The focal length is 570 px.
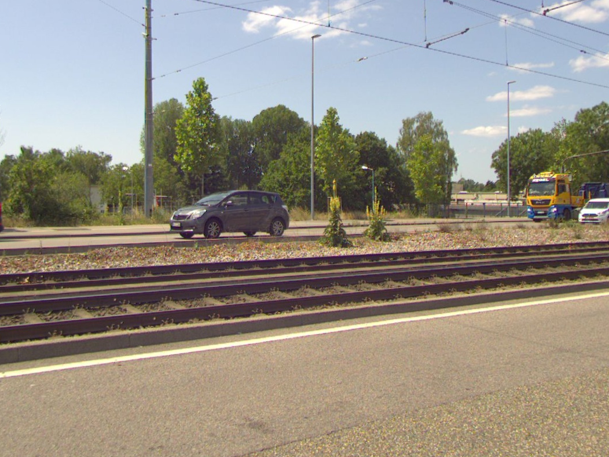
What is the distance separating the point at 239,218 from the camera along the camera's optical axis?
19.3 meters

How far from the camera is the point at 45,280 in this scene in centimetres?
895

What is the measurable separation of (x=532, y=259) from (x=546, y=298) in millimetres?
6822

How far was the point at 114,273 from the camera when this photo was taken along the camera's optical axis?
968 cm

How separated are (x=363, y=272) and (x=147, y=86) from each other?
22.4m

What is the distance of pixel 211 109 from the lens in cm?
3342

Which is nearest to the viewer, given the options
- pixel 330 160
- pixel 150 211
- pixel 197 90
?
pixel 150 211

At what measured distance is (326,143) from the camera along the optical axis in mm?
43355

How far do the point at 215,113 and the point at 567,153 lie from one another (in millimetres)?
45551

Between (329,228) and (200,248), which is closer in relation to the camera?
(200,248)

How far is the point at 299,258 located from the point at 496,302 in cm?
659

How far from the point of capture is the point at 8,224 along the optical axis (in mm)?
17757

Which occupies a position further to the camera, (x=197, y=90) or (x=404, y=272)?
(x=197, y=90)

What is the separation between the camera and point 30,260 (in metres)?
11.2

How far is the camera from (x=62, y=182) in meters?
26.7

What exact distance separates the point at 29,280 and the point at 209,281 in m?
2.94

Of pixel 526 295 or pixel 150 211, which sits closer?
pixel 526 295

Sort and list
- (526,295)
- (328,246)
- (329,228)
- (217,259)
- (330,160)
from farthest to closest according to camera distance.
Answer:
1. (330,160)
2. (329,228)
3. (328,246)
4. (217,259)
5. (526,295)

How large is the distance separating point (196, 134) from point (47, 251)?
22310mm

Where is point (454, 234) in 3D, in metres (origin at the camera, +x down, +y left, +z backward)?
(0.18, -5.11, -20.60)

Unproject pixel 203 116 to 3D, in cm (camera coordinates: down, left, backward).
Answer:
(-627, 590, -3247)

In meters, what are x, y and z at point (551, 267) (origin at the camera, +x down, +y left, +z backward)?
(0.81, -5.53, -13.85)

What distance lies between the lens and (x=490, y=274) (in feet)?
36.3
